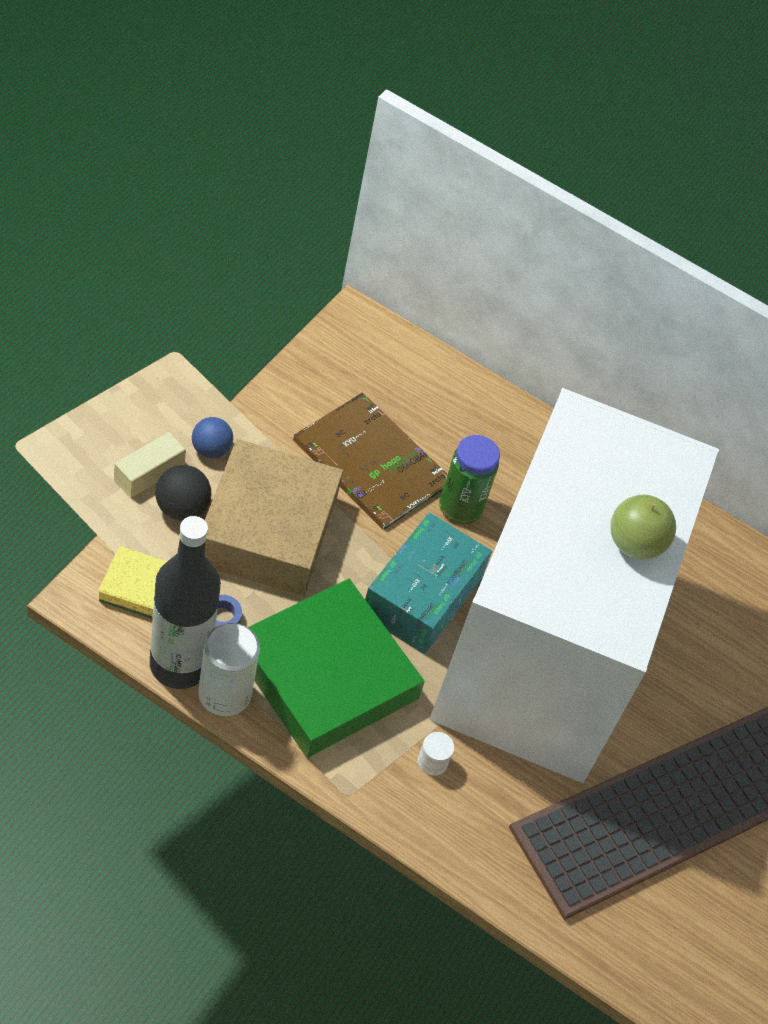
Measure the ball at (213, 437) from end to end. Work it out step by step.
Actual span ≈ 5.5 cm
Opposite edges: (213, 417), (213, 458)
Span in pixels = 458 − 417 = 41 px
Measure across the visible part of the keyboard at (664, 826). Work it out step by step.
Actual span ≈ 13.1 cm
Opposite edges: (637, 766), (681, 862)
Span in pixels = √((681 − 637)² + (862 − 766)²) = 106 px
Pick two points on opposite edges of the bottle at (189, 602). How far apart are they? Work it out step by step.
Actual span ≈ 7.3 cm
Opposite edges: (154, 600), (217, 605)
Span in pixels = √((217 − 154)² + (605 − 600)²) = 63 px
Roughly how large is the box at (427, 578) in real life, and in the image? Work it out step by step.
Actual span ≈ 16.4 cm
Opposite edges: (389, 630), (462, 532)
Span in pixels = √((462 − 389)² + (630 − 532)²) = 122 px
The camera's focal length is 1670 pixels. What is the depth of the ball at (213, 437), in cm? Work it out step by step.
Depth = focal length × actual span / span in pixels = 1670 × 5.5 / 41 = 224.0 cm
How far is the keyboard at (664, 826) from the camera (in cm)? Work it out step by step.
Depth = focal length × actual span / span in pixels = 1670 × 13.1 / 106 = 206.4 cm
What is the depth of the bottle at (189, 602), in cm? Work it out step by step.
Depth = focal length × actual span / span in pixels = 1670 × 7.3 / 63 = 193.5 cm
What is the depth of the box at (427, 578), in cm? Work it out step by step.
Depth = focal length × actual span / span in pixels = 1670 × 16.4 / 122 = 224.5 cm
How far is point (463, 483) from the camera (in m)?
2.209
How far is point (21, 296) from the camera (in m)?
3.616
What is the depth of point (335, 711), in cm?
203.6
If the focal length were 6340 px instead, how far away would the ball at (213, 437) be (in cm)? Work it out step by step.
Depth = focal length × actual span / span in pixels = 6340 × 5.5 / 41 = 850.5 cm
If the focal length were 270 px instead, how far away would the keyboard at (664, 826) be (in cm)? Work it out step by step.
Depth = focal length × actual span / span in pixels = 270 × 13.1 / 106 = 33.4 cm
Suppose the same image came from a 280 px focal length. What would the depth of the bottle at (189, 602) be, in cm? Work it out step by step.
Depth = focal length × actual span / span in pixels = 280 × 7.3 / 63 = 32.4 cm
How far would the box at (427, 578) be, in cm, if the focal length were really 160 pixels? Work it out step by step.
Depth = focal length × actual span / span in pixels = 160 × 16.4 / 122 = 21.5 cm
